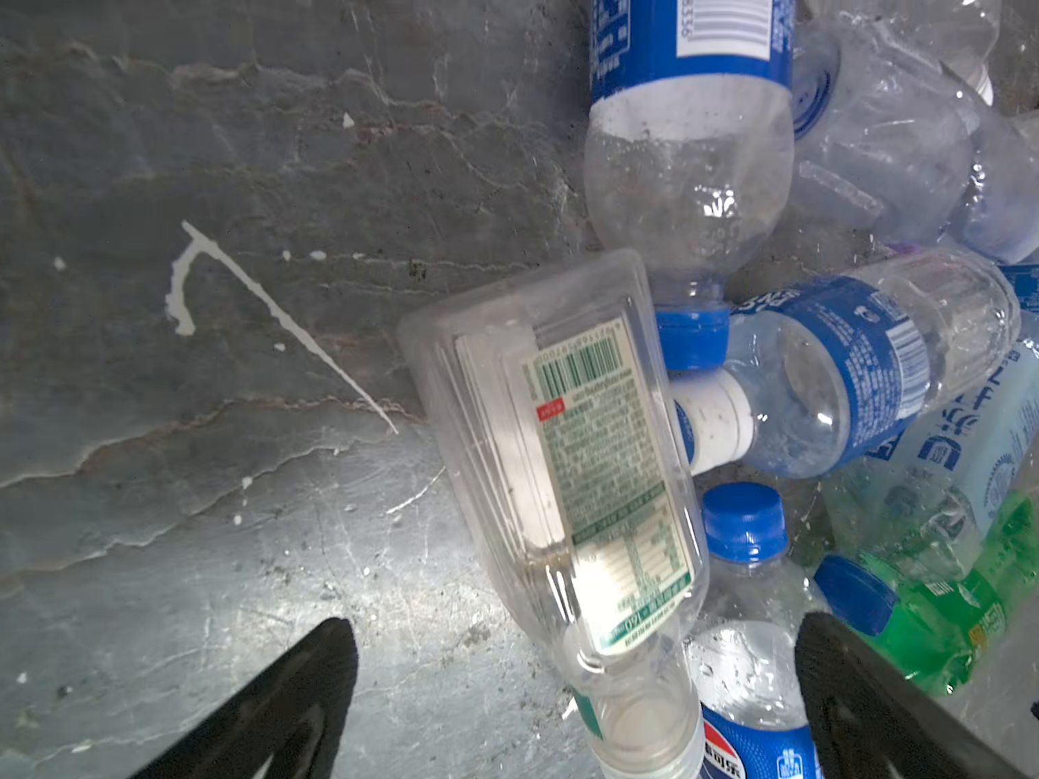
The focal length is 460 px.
(1) To tow the green bottle at [931, 625] toward the nearer side edge of the picture, do you pull it right?
Solution: yes
(2) After mirroring the image left-to-right, would the green bottle at [931, 625] sit to the left or right of the blue cap at [740, 506]?
Solution: left
(3) If the picture were mirrored top-to-bottom, would the green bottle at [931, 625] then sit nearer the top edge than the blue cap at [740, 506]?
Solution: yes
